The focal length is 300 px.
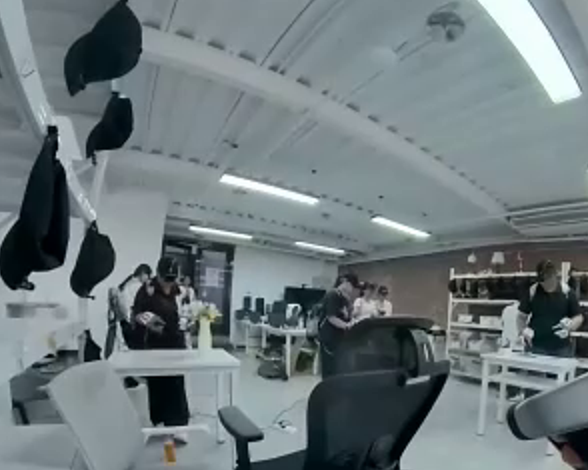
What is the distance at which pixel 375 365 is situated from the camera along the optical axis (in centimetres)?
66.4

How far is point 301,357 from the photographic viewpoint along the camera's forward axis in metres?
4.845

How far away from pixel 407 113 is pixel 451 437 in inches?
117.20

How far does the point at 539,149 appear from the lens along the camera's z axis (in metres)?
2.365

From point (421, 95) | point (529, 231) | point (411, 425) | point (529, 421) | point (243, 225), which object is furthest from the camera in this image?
point (243, 225)

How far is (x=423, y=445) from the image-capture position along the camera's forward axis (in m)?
1.942

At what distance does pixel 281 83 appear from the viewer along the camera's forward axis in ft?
7.972

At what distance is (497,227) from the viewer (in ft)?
13.315

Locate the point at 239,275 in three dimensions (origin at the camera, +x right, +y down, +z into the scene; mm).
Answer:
(-999, 694, 5597)

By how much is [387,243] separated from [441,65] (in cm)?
380.8

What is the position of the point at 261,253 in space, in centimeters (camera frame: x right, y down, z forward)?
(-60.1, 31.7, 569.4)

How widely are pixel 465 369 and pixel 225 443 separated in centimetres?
363.0

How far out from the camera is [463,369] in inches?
149.89

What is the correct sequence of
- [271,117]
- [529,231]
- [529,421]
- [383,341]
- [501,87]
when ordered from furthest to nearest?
1. [529,231]
2. [271,117]
3. [501,87]
4. [383,341]
5. [529,421]

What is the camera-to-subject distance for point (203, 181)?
427.4cm

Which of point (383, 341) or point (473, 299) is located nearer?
point (383, 341)

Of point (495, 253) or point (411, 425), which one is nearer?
point (411, 425)

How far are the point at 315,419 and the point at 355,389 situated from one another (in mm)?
114

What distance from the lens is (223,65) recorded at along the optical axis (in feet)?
7.450

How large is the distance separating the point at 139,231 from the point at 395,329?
480.4 centimetres

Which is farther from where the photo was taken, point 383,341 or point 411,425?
point 411,425

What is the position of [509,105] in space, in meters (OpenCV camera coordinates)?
(1.615, -1.165, 2.046)

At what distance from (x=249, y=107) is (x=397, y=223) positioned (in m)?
2.784
